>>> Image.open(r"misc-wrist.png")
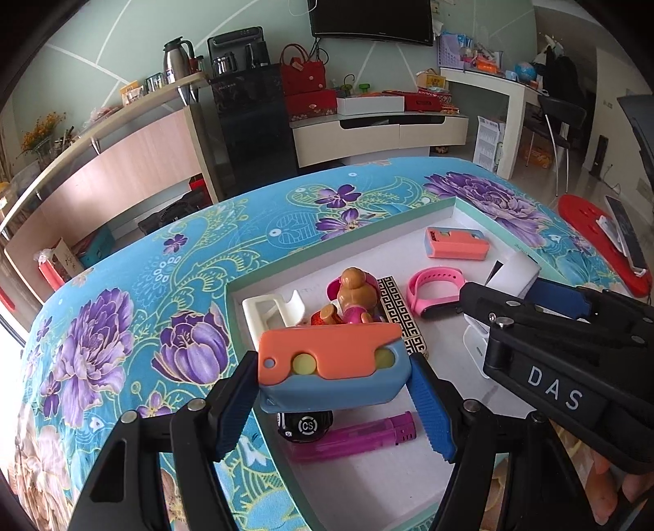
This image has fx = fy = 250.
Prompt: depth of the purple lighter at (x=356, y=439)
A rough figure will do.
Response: About 14 centimeters.

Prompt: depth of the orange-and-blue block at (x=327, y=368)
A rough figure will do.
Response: About 10 centimeters.

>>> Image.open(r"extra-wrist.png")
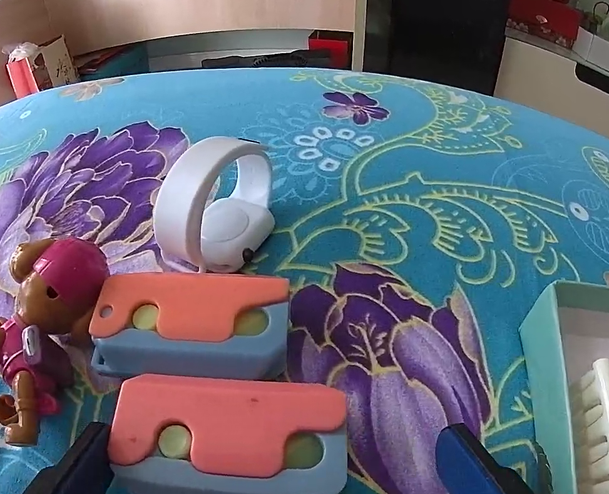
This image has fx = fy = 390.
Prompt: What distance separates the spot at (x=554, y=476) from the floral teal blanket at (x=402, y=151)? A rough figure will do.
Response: About 18 centimeters.

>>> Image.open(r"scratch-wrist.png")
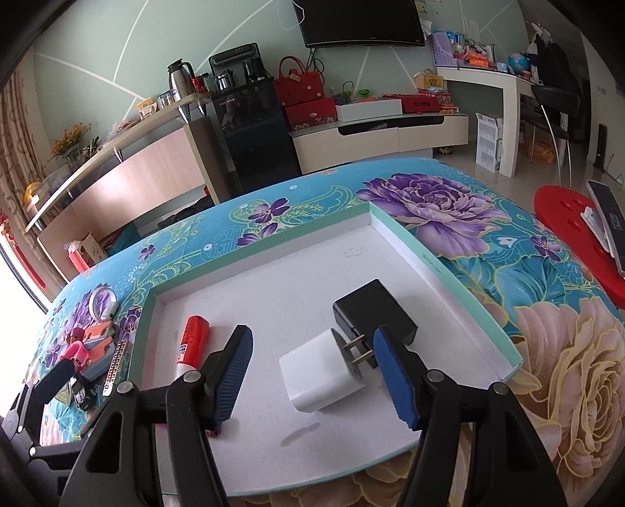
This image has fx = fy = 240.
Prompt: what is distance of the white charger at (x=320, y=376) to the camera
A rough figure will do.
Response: About 13 centimeters.

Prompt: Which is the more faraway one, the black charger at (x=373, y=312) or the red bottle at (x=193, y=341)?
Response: The red bottle.

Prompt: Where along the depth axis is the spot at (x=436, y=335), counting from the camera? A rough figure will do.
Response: About 16 centimeters.

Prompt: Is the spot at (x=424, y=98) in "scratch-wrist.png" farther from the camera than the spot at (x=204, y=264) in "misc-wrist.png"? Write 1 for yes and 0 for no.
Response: 1

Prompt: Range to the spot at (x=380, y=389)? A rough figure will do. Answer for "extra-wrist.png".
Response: About 13 centimeters.

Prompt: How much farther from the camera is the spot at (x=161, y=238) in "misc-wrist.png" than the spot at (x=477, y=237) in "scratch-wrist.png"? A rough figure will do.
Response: 11 centimeters.

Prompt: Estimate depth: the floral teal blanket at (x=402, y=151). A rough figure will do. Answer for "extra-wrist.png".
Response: About 22 centimeters.

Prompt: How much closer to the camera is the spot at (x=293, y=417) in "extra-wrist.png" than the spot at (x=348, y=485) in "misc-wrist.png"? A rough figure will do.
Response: 3 centimeters.

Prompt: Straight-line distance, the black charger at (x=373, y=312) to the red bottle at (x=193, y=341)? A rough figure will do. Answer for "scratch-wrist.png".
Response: About 15 centimeters.

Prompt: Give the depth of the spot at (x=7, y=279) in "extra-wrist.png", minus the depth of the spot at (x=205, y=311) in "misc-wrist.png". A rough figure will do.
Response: -8 centimeters.

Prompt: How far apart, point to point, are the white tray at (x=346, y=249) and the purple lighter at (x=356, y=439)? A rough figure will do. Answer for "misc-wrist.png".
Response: About 18 centimeters.

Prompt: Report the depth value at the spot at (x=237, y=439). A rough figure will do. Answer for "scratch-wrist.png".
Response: About 14 centimeters.

